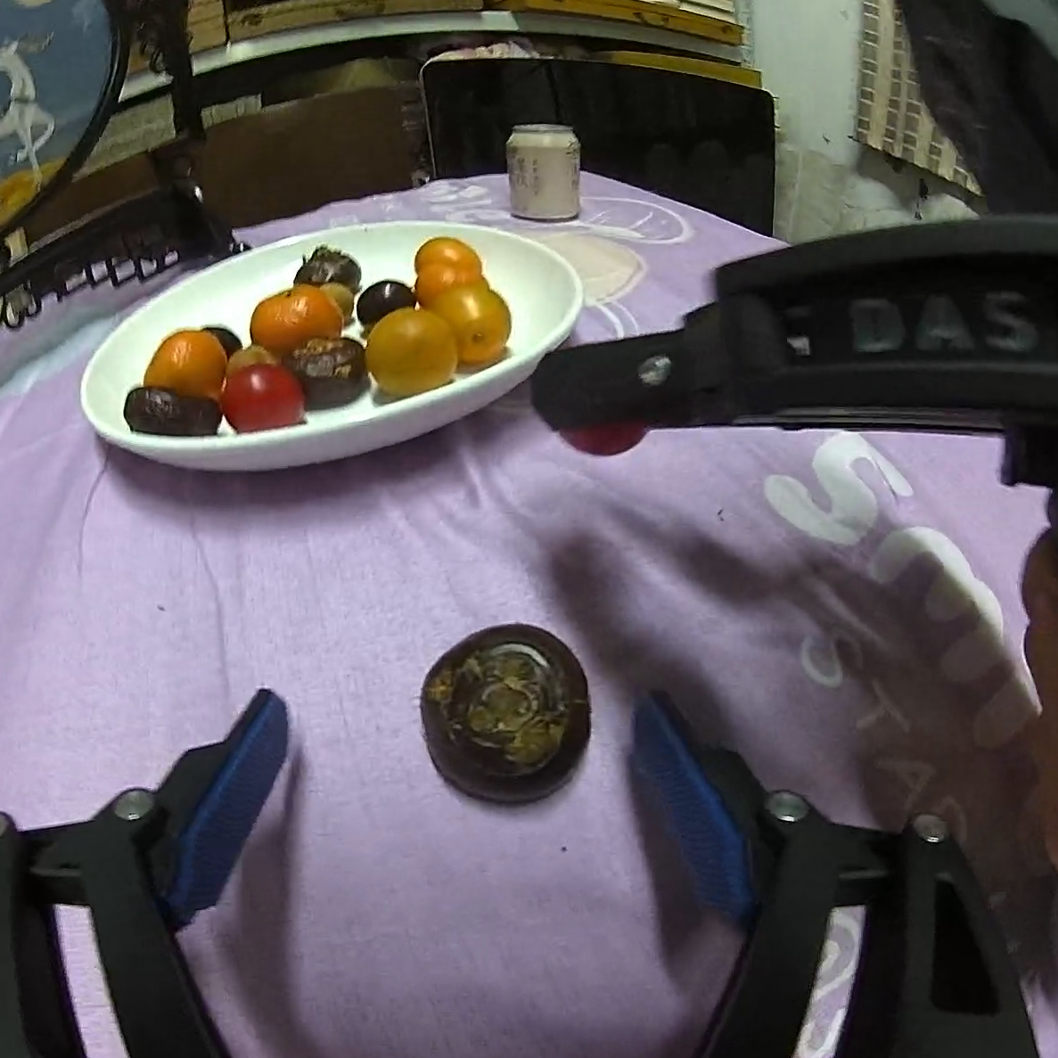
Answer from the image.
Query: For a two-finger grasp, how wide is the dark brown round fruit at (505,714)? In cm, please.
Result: Roughly 4 centimetres
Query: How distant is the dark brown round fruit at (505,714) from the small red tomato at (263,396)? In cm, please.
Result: Roughly 15 centimetres
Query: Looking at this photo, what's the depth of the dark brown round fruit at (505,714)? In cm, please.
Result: Roughly 11 centimetres
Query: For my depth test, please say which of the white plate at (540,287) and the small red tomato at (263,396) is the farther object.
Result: The white plate
